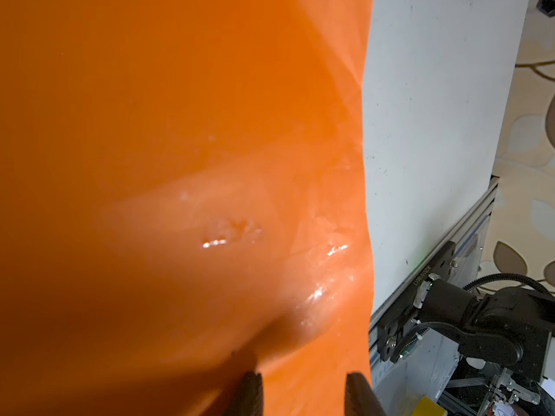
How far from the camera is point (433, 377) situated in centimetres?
60.4

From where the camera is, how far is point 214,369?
0.297 feet

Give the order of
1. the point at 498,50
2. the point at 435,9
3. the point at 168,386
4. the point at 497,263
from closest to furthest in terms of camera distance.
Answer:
the point at 168,386
the point at 435,9
the point at 498,50
the point at 497,263

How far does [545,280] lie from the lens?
53.0 cm

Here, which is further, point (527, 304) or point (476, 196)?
point (476, 196)

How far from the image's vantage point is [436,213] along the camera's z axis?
14.19 inches

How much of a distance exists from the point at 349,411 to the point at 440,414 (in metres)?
0.68

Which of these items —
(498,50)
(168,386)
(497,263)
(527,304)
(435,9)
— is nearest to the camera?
(168,386)

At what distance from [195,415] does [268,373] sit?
0.03m

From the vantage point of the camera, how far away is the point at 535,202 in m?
0.50

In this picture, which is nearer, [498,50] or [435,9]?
[435,9]

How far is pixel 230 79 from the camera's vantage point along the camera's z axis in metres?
0.06

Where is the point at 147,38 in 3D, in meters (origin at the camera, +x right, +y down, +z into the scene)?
(-0.021, -0.026, 0.052)

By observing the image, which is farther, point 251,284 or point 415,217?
point 415,217

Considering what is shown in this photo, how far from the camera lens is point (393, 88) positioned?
226mm

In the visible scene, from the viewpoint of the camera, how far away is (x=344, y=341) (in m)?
0.14

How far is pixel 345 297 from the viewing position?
0.438 ft

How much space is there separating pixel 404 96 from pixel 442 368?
685mm

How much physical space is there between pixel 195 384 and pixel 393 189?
23.3 centimetres

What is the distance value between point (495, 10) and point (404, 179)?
22.0cm

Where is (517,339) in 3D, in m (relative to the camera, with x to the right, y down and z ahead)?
(0.249, 0.128, 0.271)

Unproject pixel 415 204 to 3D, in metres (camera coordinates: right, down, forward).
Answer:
(0.153, -0.004, 0.307)

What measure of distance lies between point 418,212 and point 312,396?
0.838 ft
